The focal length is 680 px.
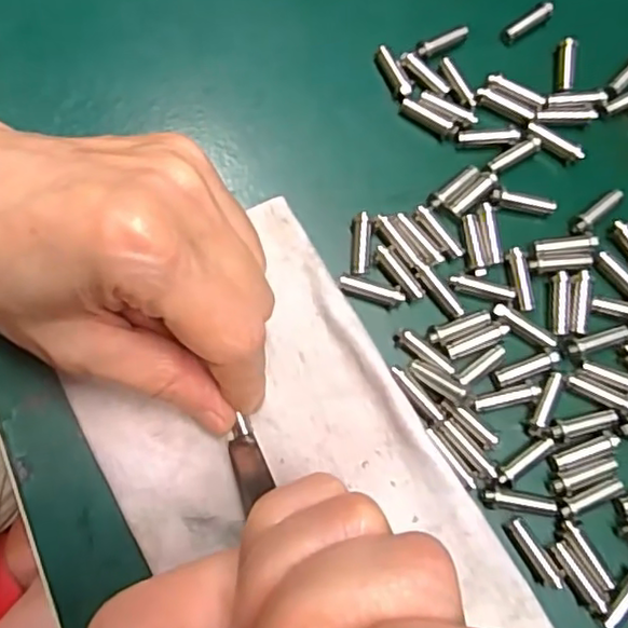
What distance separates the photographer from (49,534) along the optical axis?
193 millimetres

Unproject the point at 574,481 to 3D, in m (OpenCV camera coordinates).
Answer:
(0.075, 0.049, 0.211)

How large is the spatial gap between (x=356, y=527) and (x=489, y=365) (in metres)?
0.094

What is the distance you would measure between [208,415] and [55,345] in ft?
0.156

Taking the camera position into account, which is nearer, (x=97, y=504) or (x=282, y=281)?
(x=97, y=504)

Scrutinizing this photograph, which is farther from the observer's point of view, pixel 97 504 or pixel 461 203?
pixel 461 203

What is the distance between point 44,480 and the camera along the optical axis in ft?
0.648

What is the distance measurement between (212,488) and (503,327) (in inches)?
4.05

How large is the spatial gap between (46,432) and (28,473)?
1.3cm

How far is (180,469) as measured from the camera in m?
0.200

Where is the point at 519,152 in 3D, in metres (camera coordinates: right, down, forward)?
(0.069, -0.056, 0.238)

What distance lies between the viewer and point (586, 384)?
0.220m

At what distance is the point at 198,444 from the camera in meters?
0.204

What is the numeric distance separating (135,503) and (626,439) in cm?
14.8

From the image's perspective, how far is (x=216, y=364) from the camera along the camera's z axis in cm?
17.0

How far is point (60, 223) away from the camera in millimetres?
155

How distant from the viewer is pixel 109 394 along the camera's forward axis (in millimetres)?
204

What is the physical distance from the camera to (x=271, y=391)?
210 millimetres

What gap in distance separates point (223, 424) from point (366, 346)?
0.162 ft

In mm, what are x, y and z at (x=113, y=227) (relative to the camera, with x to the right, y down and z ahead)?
(-46, -20, 149)
